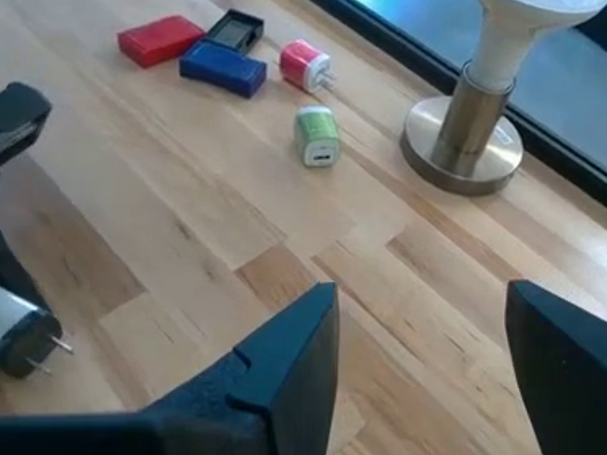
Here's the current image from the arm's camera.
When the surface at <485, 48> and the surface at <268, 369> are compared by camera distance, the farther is the surface at <485, 48>.
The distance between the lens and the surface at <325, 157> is 0.393 metres.
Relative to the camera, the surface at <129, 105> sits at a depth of 0.416 metres.
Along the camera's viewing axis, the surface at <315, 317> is 0.087 metres out.
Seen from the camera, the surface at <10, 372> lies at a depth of 0.268 metres.
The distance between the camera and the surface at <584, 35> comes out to 2.566 metres.
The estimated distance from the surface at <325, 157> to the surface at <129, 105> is 0.153 metres.
